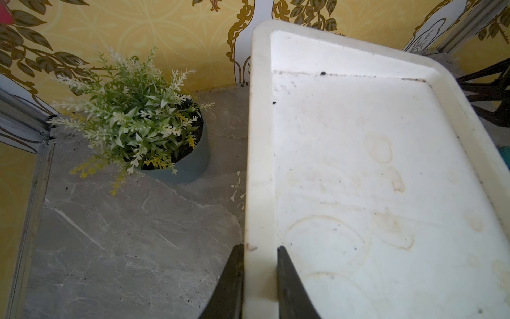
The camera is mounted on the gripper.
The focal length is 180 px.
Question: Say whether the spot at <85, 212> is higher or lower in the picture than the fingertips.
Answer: In the picture, the spot at <85, 212> appears higher than the fingertips.

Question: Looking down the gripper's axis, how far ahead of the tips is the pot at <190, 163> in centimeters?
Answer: Roughly 18.4 centimetres.

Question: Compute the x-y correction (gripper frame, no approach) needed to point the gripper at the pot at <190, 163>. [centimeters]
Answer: In the tool frame, pointing the fingers straight at the pot at <190, 163> calls for a shift of 10.5 centimetres to the left and 5.0 centimetres down.

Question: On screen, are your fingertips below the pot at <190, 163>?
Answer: Yes.

